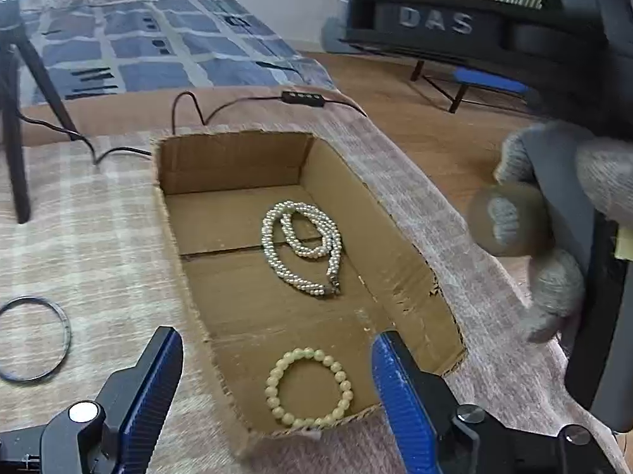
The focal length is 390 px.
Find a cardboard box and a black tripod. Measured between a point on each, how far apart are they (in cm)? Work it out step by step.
Cardboard box: at (218, 181), depth ≈ 37.1 cm
Black tripod: at (7, 33), depth ≈ 24.2 cm
Gap across the image ≈ 21.2 cm
Depth gap = 37.1 - 24.2 = 12.9 cm
Straight-line distance = √(gap across the image² + depth gap²) = √(21.2² + 12.9²) = 24.8 cm
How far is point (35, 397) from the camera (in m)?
0.207
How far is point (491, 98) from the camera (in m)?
2.071
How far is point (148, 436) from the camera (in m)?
0.082
